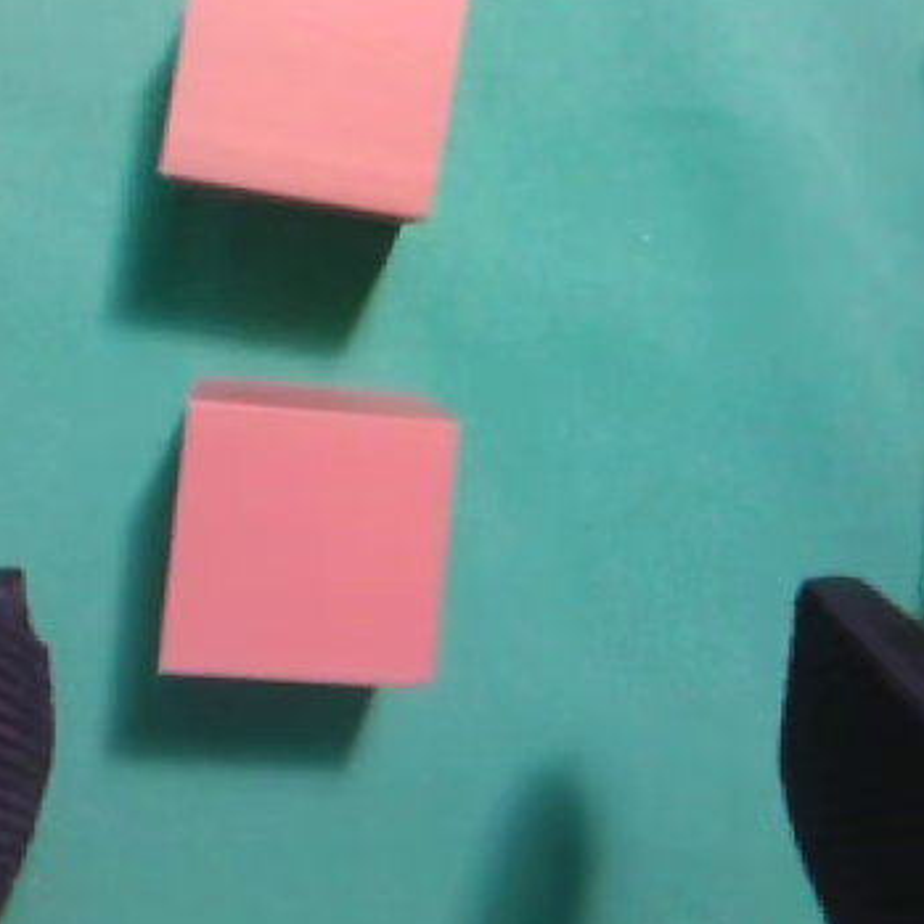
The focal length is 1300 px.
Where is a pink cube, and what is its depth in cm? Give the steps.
Position in the image: (313, 520)
Edge pixels: (176, 524), (445, 551)
Size in pixels = sqrt((445 - 176)^2 + (551 - 524)^2) = 270 px
Real size ≈ 3.0 cm
Depth = focal length * real size / size in pixels = 1300 * 3.0 / 270 = 14.4 cm
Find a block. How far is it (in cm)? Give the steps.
Position in the image: (324, 33)
Edge pixels: (183, 40), (454, 88)
Size in pixels = sqrt((454 - 183)^2 + (88 - 40)^2) = 275 px
Real size ≈ 3.0 cm
Depth = focal length * real size / size in pixels = 1300 * 3.0 / 275 = 14.2 cm
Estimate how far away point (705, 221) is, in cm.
17.6
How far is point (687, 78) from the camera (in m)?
0.176
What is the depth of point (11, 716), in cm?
10.8
